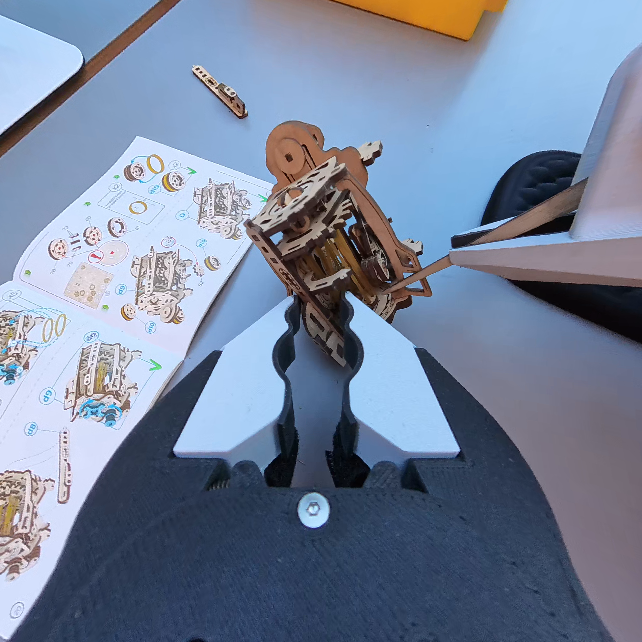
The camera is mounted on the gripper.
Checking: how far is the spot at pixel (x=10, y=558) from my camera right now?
145 mm.
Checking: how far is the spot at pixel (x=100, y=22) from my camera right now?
286 mm.
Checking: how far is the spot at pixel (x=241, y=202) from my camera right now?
217 mm.
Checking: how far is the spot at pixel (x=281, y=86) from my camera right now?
258 mm.
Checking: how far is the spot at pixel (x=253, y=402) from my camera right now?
76 mm.
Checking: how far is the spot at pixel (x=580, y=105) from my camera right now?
251 mm.
